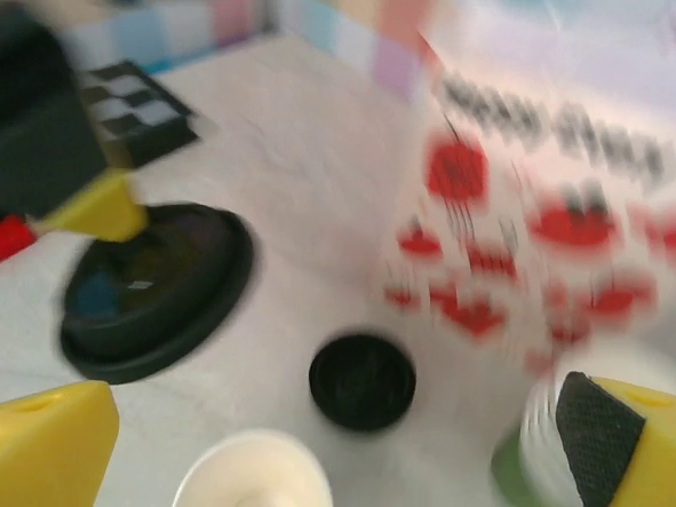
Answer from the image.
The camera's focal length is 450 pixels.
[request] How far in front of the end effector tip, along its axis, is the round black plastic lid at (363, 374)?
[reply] Roughly 23.1 centimeters ahead of the tips.
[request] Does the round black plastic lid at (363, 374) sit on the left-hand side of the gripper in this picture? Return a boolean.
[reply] False
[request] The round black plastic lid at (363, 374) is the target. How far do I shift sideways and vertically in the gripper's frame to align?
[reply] Move 2.4 centimeters to the right and 21.2 centimeters down.
